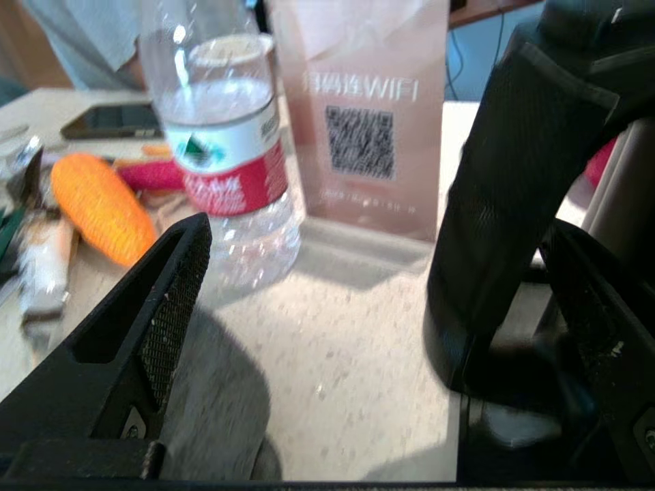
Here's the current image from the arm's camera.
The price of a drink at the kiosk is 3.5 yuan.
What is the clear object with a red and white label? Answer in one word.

Bottle

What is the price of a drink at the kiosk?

A drink at the kiosk costs 3.5 yuan.

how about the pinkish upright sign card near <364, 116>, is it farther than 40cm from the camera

no

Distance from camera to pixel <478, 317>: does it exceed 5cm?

yes

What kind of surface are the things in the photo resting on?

They are resting on a light-coloured, speckled tabletop.

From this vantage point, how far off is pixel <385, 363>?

about 24.4cm

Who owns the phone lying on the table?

The photo can't tell.

